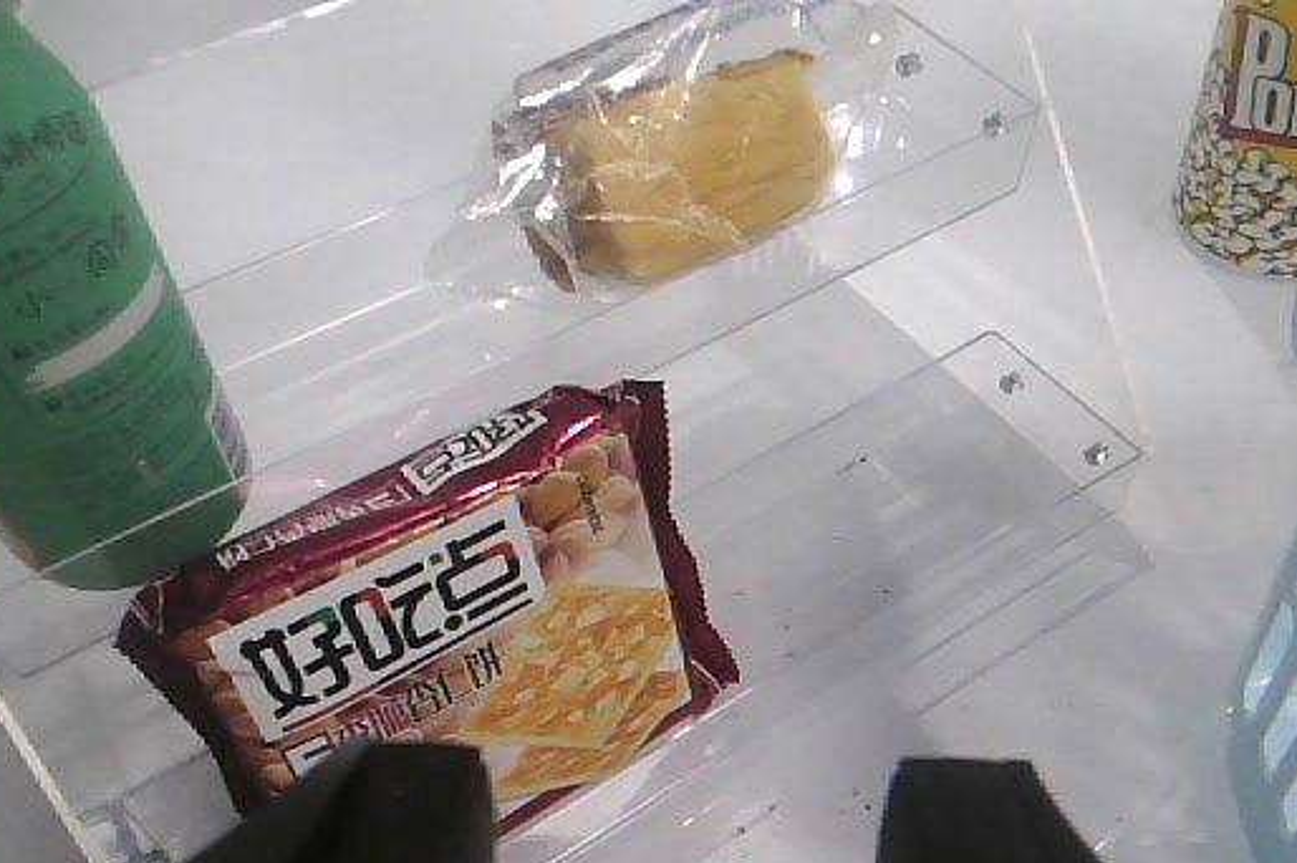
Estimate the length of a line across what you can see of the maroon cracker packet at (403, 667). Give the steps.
Actual size ≈ 13.7 cm
Endpoints: (218, 756), (680, 536)
Size in the image = √((680 - 218)² + (756 - 536)²) = 512 px
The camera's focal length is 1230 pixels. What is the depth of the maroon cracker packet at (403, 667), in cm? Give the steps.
Depth = focal length × actual size / size in the image = 1230 × 13.7 / 512 = 32.9 cm
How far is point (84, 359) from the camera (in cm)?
27.0
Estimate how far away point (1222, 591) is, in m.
0.442
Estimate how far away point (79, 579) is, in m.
0.304
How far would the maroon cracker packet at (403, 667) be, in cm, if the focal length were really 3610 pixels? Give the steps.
Depth = focal length × actual size / size in the image = 3610 × 13.7 / 512 = 96.6 cm
